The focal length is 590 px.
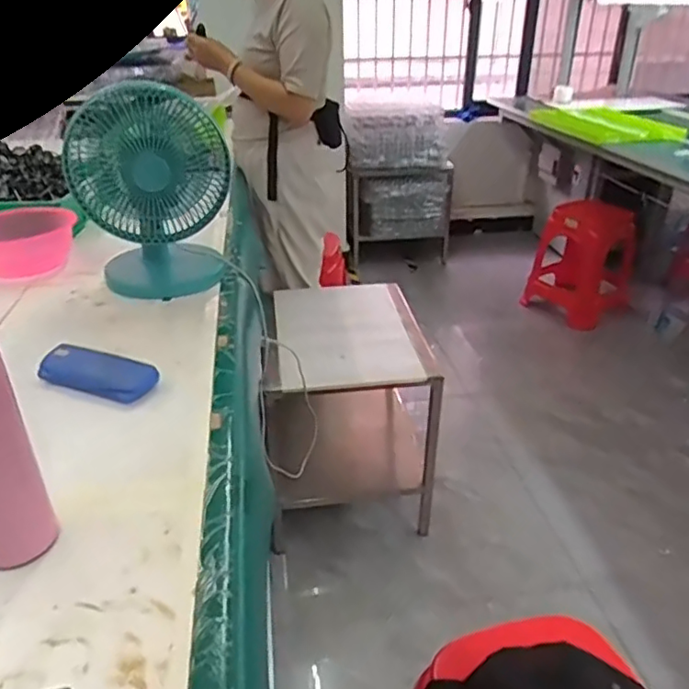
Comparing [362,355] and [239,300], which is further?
[362,355]

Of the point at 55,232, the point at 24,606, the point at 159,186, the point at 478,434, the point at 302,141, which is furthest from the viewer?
the point at 478,434

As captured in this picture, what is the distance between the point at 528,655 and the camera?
2.453 ft

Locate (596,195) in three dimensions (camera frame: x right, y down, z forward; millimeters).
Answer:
(1123, -665, 2639)

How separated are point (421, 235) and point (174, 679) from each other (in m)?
2.523

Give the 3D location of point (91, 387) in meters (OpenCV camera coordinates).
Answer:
(-0.304, 0.051, 0.712)

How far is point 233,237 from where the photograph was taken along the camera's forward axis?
117.5 centimetres

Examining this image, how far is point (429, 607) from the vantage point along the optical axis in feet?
4.462

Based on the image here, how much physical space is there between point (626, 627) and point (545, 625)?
688mm

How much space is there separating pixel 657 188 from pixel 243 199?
4.825ft

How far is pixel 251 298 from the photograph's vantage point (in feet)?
3.359

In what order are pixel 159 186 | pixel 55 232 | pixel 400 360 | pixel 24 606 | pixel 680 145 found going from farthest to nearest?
pixel 680 145 → pixel 400 360 → pixel 55 232 → pixel 159 186 → pixel 24 606

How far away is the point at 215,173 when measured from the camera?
0.919 m

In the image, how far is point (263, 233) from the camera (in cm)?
164.5

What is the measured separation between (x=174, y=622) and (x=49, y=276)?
76.2cm

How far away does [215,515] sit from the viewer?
55.2 centimetres

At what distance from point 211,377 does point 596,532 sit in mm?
1195

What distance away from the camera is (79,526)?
542 millimetres

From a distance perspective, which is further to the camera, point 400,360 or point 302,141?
point 302,141

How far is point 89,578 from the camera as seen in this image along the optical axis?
0.493 metres

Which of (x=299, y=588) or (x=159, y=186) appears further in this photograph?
(x=299, y=588)

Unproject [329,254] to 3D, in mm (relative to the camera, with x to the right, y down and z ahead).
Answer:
(-51, -302, 1976)

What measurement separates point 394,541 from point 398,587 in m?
0.136
